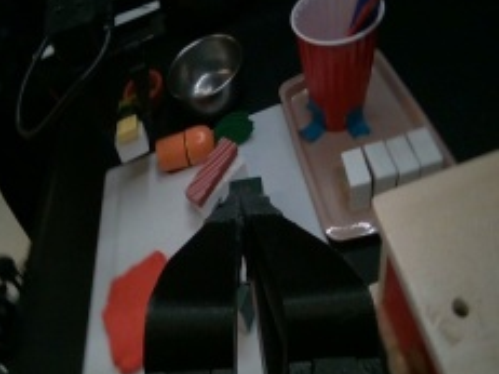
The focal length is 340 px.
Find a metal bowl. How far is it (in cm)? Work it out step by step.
Location: (210, 68)
Opposite edges: (192, 108), (214, 35)
Size in the image = √((214 - 192)² + (108 - 35)²) = 76 px
True size ≈ 11.5 cm
Depth = focal length × true size / size in the image = 340 × 11.5 / 76 = 51.4 cm
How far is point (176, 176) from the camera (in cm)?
45.5
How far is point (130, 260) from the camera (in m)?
0.399
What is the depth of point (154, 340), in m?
0.071
